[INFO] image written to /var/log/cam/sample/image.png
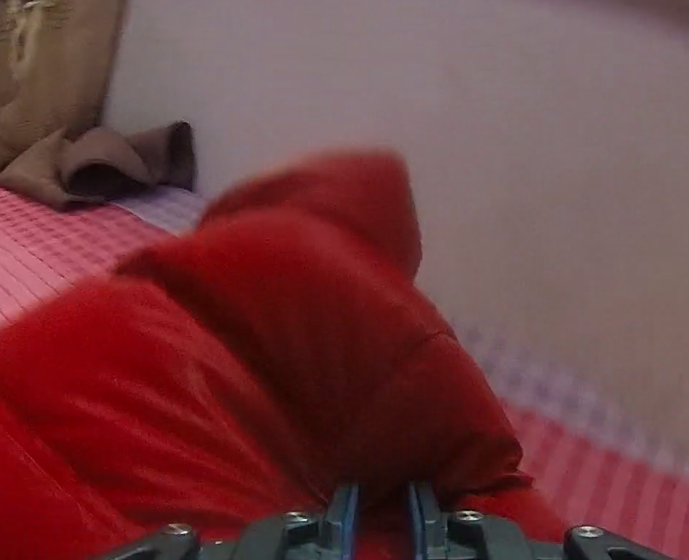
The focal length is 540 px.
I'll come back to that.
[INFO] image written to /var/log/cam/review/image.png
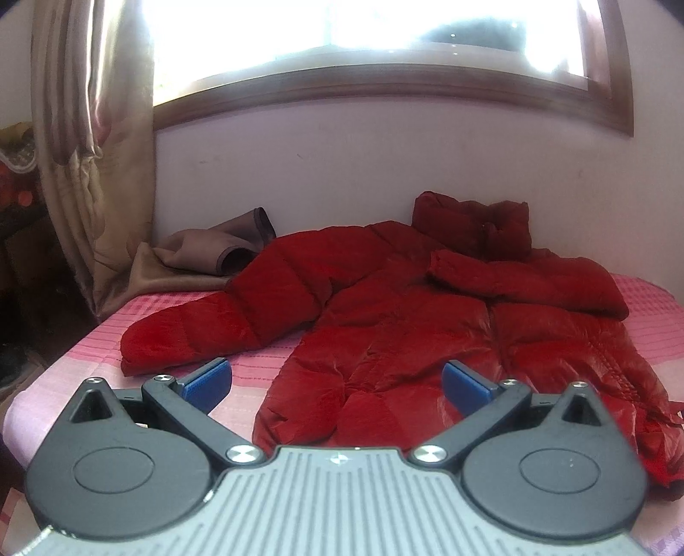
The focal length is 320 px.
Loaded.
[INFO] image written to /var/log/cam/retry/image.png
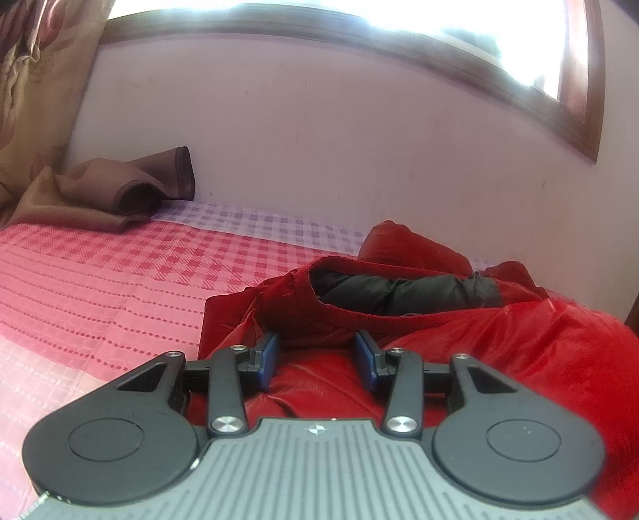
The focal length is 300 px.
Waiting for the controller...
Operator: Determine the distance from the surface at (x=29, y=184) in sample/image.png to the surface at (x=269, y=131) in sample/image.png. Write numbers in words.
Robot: Seventeen inches.
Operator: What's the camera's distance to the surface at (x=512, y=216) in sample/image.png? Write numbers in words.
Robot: Eighteen inches.
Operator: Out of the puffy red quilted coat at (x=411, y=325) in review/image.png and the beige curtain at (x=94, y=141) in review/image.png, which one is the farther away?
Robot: The beige curtain.
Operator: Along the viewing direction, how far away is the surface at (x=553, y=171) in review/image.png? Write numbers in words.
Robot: Twenty inches.
